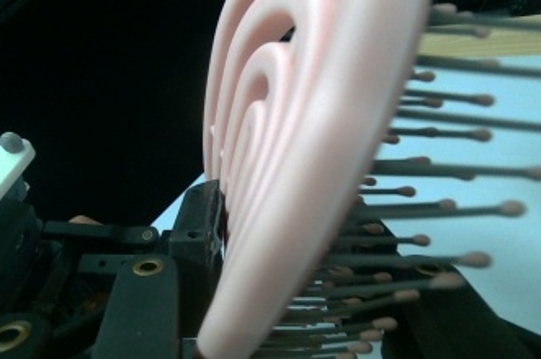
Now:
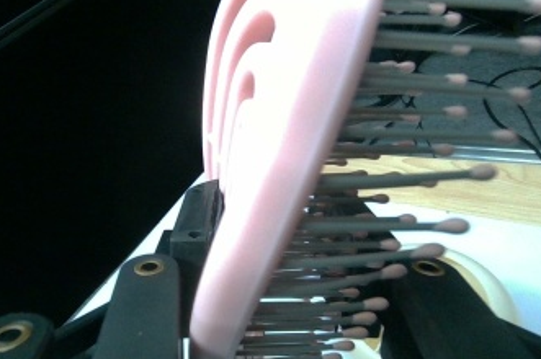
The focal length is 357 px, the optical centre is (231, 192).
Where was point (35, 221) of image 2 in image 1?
[123, 136]
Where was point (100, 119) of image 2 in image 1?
[187, 34]
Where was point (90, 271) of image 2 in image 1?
[172, 193]
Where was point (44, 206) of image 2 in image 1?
[132, 122]
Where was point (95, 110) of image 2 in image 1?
[183, 23]
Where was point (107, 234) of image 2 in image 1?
[189, 157]
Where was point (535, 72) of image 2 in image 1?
out of view
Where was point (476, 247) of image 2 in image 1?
out of view
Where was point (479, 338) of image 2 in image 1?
on the gripper
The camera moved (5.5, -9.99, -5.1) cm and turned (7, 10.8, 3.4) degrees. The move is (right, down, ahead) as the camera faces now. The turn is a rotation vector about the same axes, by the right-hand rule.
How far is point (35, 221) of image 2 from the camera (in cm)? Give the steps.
Same point in image 1: (123, 136)
Lens distortion: small
Corrected for the turn = (123, 136) rotated by (-7, -10.8, -3.4) degrees = (44, 186)
Disparity in y = 186 − 221 = -35 px
Pixels from centre = 186 − 192 = -6 px
Depth = (focal length × move down − pixels from centre × move ahead) ÷ disparity = (357 × (-9.99) − (-6) × (-5.1)) ÷ (-35) = (-3566.43 − 30.6) ÷ (-35) = -3597.03 ÷ (-35) = 102.8 cm
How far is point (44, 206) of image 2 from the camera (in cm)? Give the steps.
Same point in image 1: (132, 122)
Lens distortion: small
Corrected for the turn = (132, 122) rotated by (-7, -10.8, -3.4) degrees = (54, 171)
Disparity in y = 171 − 206 = -35 px
Pixels from centre = 171 − 192 = -21 px
Depth = (focal length × move down − pixels from centre × move ahead) ÷ disparity = (357 × (-9.99) − (-21) × (-5.1)) ÷ (-35) = (-3566.43 − 107.1) ÷ (-35) = -3673.53 ÷ (-35) = 105.0 cm
